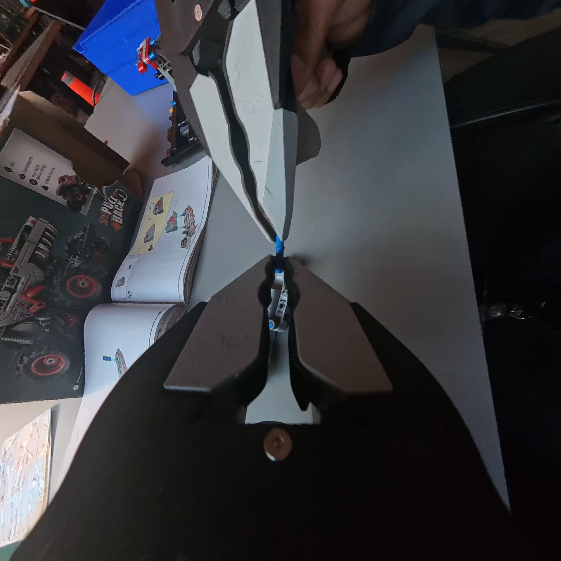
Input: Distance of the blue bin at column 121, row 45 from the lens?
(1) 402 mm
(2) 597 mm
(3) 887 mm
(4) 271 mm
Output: (1) 402 mm
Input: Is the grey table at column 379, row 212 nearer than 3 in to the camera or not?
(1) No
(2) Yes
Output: (1) No
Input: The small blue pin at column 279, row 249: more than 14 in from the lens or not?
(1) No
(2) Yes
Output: (1) No
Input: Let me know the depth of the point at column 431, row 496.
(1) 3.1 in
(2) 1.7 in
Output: (2) 1.7 in
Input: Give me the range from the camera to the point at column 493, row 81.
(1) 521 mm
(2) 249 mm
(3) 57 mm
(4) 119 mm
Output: (2) 249 mm
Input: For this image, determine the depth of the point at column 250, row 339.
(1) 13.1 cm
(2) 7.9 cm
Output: (2) 7.9 cm
